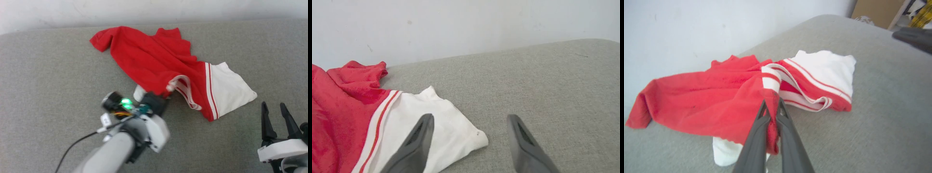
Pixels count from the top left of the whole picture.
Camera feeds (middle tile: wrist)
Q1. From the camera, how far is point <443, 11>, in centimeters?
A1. 45.6 centimeters

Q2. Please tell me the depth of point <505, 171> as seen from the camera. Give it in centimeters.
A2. 16.8 centimeters

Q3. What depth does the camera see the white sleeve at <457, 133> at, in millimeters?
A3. 201 millimeters

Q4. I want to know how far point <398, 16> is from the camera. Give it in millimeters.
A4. 460 millimeters

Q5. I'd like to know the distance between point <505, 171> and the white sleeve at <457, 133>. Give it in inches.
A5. 2.5 inches

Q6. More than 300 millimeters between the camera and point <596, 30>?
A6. yes

